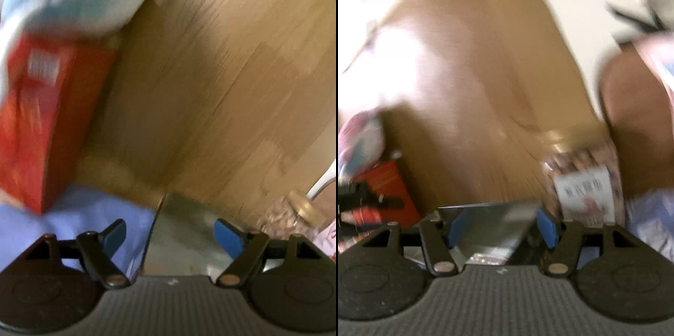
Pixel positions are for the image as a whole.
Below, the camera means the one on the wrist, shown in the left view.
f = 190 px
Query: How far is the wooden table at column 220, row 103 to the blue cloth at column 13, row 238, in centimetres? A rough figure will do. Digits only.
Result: 31
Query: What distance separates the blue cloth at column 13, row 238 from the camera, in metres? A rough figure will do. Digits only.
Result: 0.15
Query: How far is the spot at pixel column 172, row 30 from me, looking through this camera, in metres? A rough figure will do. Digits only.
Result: 0.20
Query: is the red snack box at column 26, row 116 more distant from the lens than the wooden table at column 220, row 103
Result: no
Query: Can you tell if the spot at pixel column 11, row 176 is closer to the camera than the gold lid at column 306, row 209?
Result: yes
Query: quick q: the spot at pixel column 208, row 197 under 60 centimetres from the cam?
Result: yes
